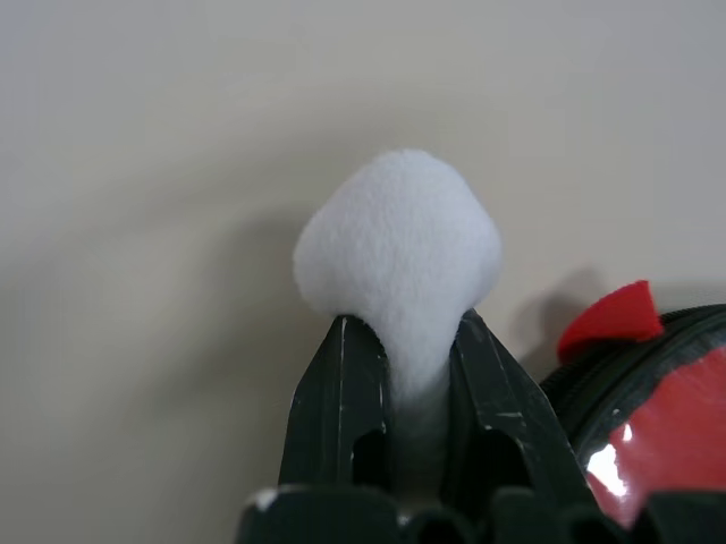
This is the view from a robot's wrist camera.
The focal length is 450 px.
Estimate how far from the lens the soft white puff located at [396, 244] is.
2.7in
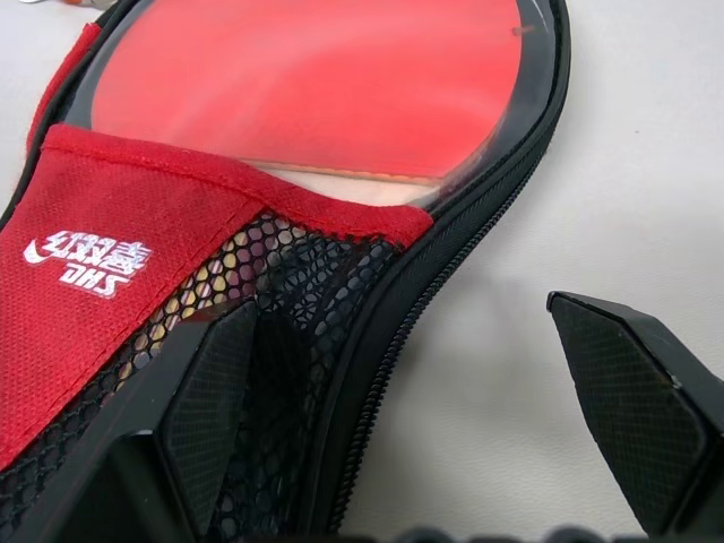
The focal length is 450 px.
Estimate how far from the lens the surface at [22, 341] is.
4.2in
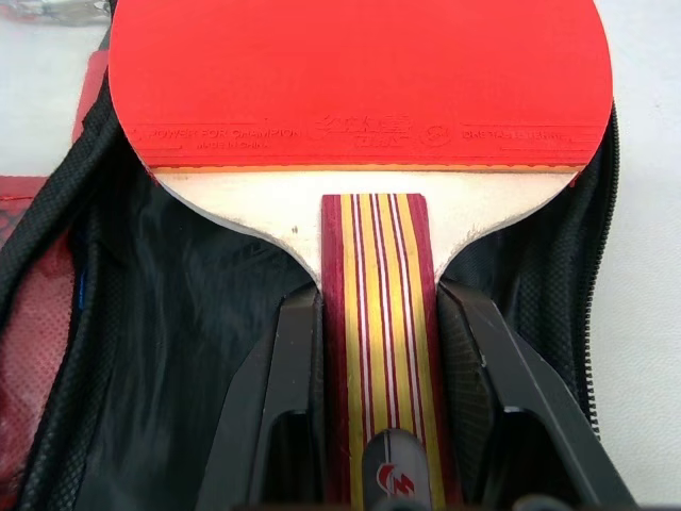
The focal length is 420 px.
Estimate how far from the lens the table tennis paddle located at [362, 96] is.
4.2in
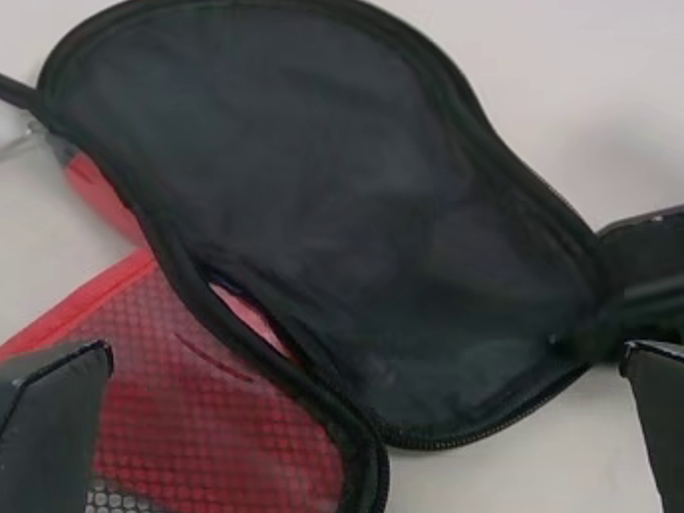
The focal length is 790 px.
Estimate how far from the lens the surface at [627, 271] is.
10.6in
